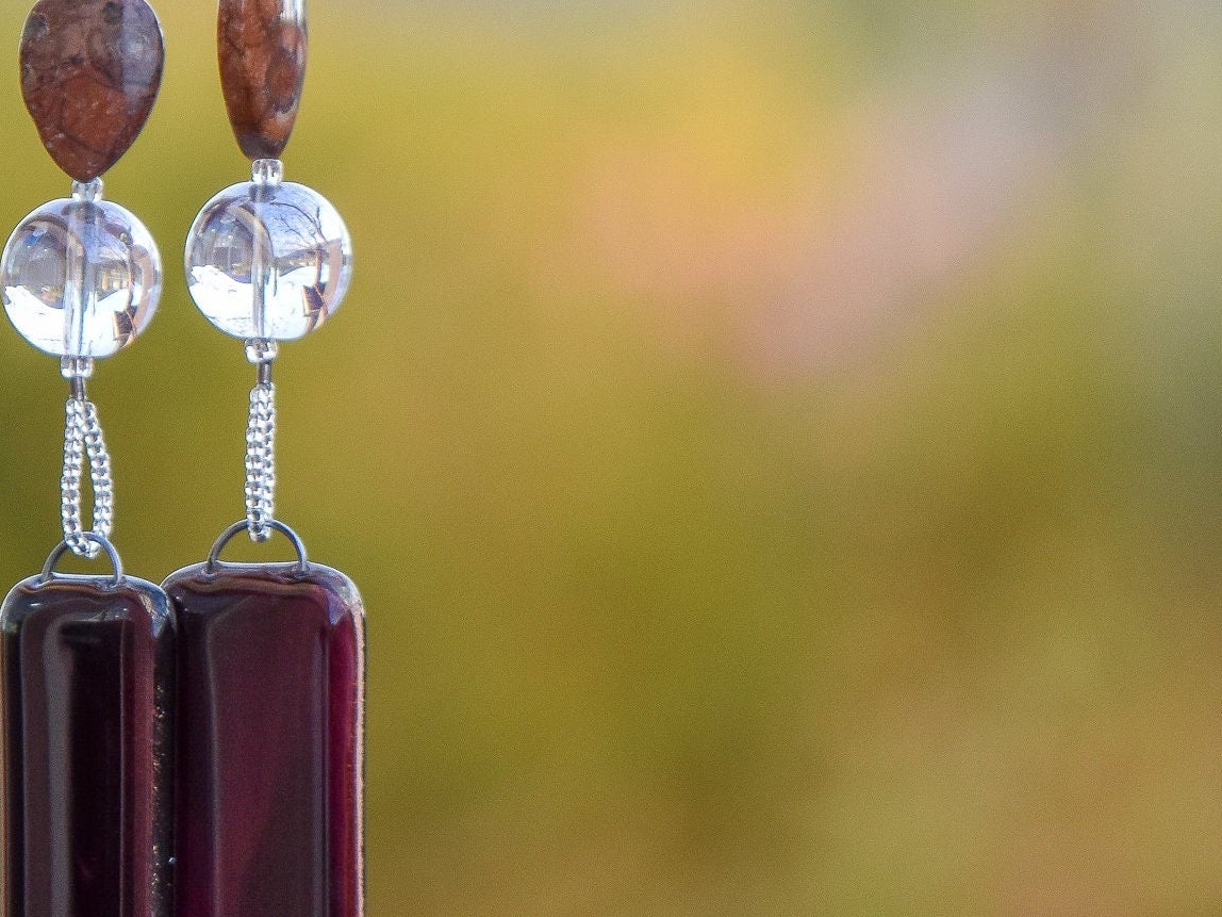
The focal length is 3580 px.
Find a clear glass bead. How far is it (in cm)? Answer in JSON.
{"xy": [268, 261], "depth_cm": 30.6}
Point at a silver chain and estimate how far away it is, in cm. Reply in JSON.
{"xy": [260, 457], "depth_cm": 30.9}
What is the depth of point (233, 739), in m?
0.300
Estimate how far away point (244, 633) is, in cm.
30.1
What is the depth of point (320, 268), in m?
0.308
